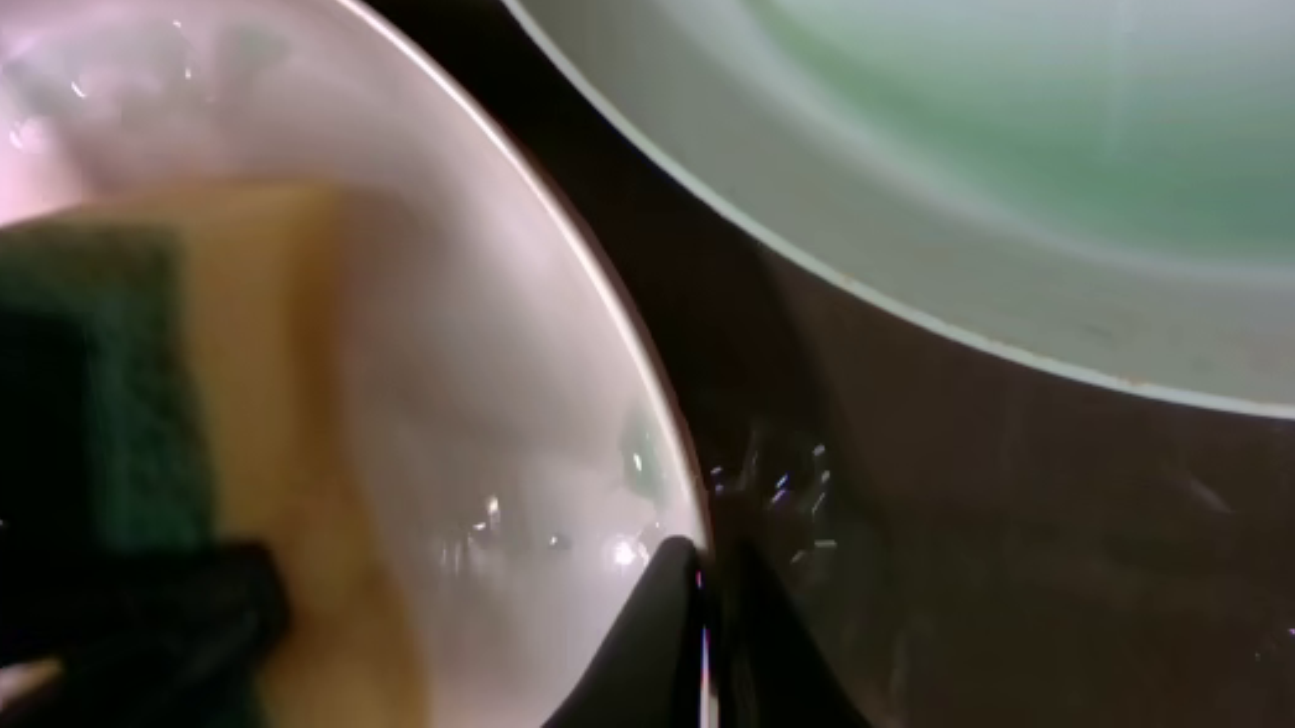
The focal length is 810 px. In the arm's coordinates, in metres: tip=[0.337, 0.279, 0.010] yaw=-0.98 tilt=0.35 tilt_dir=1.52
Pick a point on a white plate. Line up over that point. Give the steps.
White plate: at (419, 209)
Where the gripper would land: (739, 510)
Gap right in the picture ≈ -0.046 m
Gap up in the picture ≈ 0.038 m
Picture right, in the arm's axes = (cos(yaw), sin(yaw)) = (cos(-0.98), sin(-0.98)) = (0.557, -0.830)
Picture up, in the arm's axes = (-sin(yaw), cos(yaw)) = (0.830, 0.557)
Move = gap right × picture right + gap up × picture up = -0.046 × (0.557, -0.830) + 0.038 × (0.830, 0.557) = (0.006, 0.059) m
New position = tip + move = (0.337, 0.279) + (0.006, 0.059) = (0.343, 0.338) m
Length of the move = √(0.006² + 0.059²) = 0.059 m
Already lined up (within 0.02 m)? 0.059 ≥ 0.02, so no
